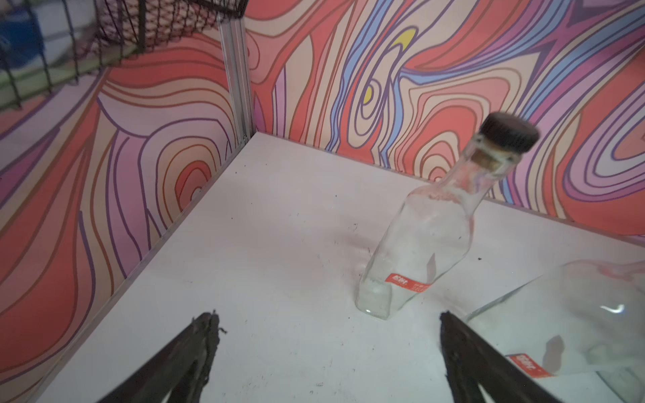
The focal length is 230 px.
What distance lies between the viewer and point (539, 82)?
1.244ft

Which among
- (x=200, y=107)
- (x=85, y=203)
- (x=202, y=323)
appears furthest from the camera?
(x=200, y=107)

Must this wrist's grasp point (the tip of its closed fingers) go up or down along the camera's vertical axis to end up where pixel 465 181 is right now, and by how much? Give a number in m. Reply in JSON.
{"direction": "up", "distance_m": 0.061}

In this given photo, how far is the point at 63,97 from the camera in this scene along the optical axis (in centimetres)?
22.5

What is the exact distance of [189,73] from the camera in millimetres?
367

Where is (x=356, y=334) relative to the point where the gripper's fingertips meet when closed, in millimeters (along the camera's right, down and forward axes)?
(44, 120, 205)

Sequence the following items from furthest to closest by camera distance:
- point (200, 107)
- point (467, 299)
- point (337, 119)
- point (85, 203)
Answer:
point (337, 119)
point (200, 107)
point (467, 299)
point (85, 203)

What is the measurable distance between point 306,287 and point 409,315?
0.500ft

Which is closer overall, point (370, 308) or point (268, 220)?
point (370, 308)

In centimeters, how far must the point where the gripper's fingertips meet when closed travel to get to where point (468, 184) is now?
12.4

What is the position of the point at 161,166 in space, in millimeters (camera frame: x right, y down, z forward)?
(-259, -48, 360)

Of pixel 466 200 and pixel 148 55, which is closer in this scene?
pixel 466 200

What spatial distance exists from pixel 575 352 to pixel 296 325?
0.265 meters

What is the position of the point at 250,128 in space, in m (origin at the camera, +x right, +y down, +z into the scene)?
(-0.179, -0.158, 0.551)

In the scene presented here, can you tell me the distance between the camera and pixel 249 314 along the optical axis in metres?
0.299

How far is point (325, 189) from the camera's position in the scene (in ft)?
1.494

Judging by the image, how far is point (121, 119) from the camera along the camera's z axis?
28.4cm

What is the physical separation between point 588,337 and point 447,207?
13.3 centimetres

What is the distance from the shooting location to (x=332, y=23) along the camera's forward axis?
392 millimetres

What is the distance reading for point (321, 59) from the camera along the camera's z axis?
43.4cm

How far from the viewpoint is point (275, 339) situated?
28.5cm

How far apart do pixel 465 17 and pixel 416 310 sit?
16.70 inches

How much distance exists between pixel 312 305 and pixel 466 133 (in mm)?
427

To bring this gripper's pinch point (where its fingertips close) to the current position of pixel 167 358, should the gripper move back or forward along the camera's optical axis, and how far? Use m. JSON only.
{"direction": "back", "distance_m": 0.026}

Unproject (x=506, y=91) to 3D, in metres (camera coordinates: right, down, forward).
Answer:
(0.322, -0.176, 0.397)

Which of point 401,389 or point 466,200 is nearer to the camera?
point 466,200

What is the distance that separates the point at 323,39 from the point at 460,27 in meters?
0.225
